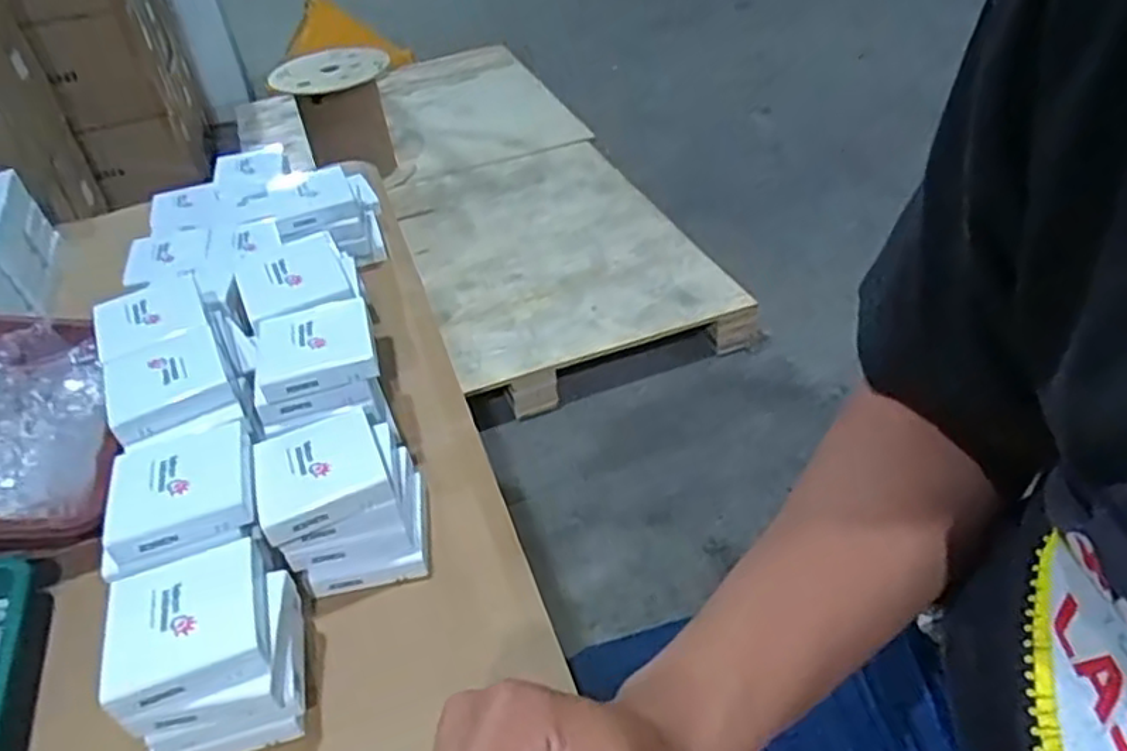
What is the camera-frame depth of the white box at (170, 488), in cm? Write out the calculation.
Edge pixels: (104, 518), (252, 479)
Real size across the line of sight ≈ 10.2 cm
Apparent size = √((252 - 104)² + (518 - 479)²) = 153 px
Focal length ≈ 800 px
Depth = focal length · real size / apparent size = 800 · 10.2 / 153 = 53.3 cm
